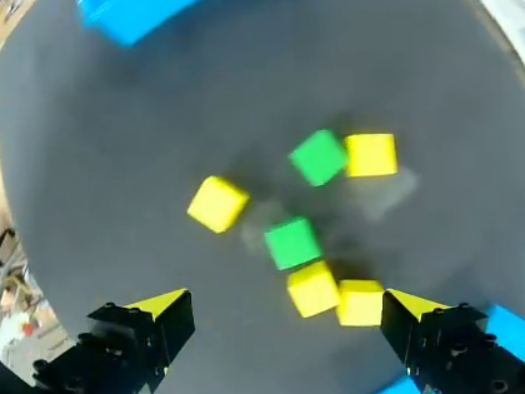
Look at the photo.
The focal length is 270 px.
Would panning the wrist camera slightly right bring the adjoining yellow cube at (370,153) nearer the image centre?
Yes.

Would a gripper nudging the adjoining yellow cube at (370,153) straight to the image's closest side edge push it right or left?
Right.

